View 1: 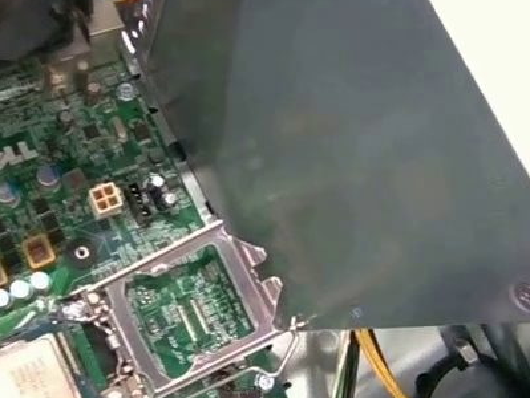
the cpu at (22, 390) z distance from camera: 0.172 m
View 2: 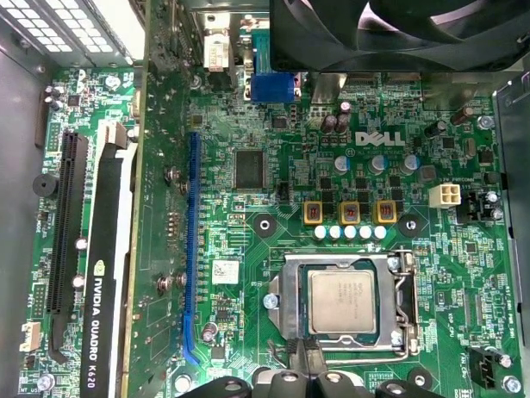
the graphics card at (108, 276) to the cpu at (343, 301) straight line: 0.108 m
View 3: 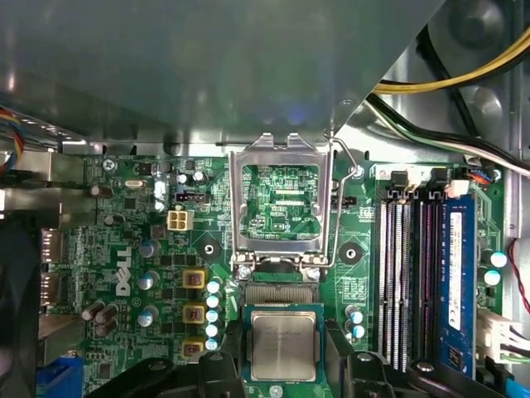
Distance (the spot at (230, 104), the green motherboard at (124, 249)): 0.108 m
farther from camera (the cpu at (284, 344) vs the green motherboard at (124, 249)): the green motherboard
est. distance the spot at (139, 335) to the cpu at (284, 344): 0.081 m
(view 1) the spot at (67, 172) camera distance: 0.198 m
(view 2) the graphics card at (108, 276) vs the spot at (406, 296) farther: the spot at (406, 296)
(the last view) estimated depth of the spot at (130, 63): 0.083 m
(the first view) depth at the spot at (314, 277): 0.172 m
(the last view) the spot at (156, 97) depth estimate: 0.110 m
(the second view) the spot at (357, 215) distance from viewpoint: 0.168 m
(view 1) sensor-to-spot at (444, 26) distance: 0.094 m
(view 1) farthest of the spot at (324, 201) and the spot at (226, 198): the spot at (226, 198)
